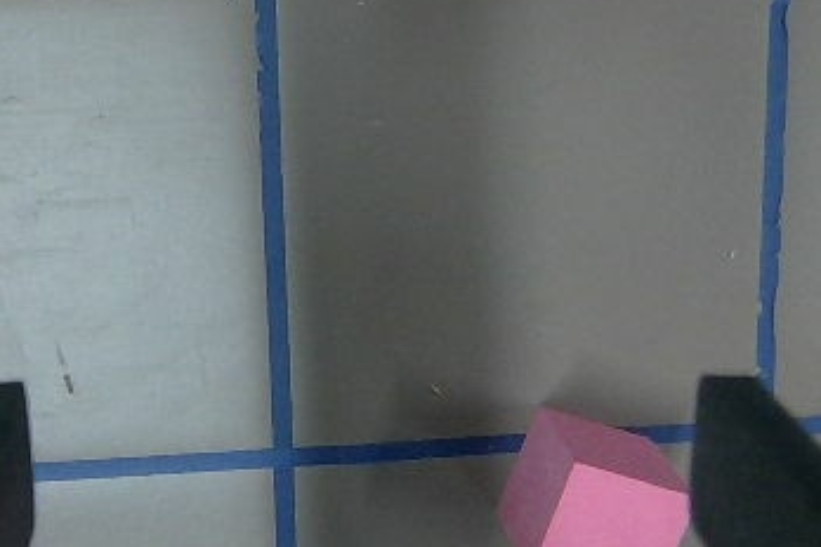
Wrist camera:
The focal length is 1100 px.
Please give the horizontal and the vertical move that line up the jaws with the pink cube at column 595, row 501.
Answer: 12.3 cm right, then 19.3 cm down
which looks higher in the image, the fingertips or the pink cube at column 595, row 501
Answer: the fingertips
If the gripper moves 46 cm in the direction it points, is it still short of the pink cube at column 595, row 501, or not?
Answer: nope
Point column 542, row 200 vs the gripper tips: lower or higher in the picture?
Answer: higher
